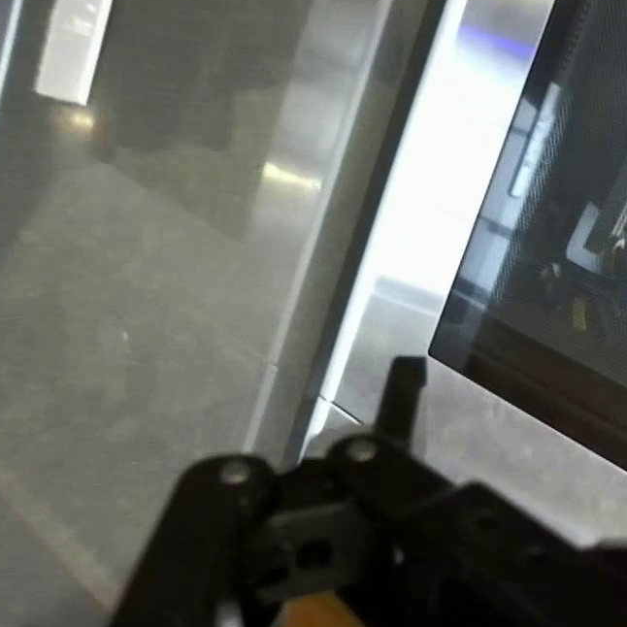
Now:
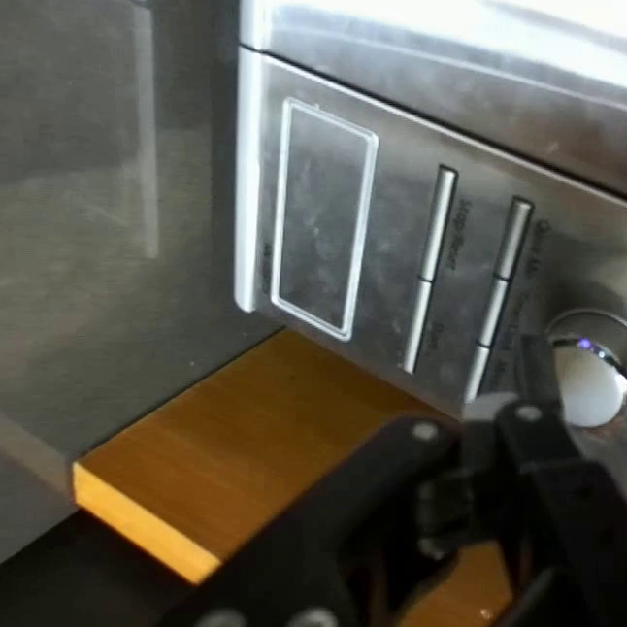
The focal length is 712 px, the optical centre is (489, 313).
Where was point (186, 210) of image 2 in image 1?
hidden
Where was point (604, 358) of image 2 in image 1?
hidden
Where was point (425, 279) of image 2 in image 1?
hidden
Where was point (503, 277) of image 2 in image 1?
hidden
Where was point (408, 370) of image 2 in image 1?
hidden
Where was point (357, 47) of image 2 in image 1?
hidden
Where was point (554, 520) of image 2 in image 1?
on the gripper
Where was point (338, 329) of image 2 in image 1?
hidden
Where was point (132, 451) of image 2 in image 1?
out of view
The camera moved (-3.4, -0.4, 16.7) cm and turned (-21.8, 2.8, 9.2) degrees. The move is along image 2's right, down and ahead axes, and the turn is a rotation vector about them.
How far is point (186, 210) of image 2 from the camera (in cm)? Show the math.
Match in image 1: hidden, so can't triangulate
Depth ≈ 23.0 cm
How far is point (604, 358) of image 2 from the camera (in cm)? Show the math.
Match in image 1: hidden, so can't triangulate
Depth ≈ 16.6 cm
